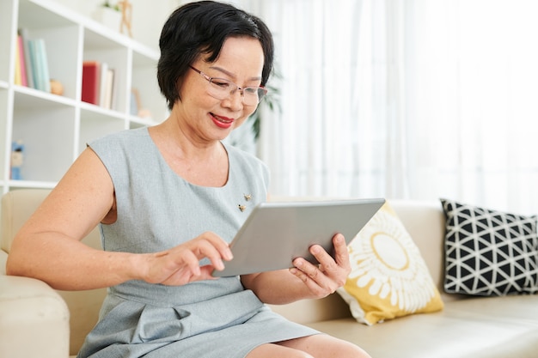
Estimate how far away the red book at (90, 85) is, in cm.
333.4
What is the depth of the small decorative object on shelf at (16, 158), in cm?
298.6
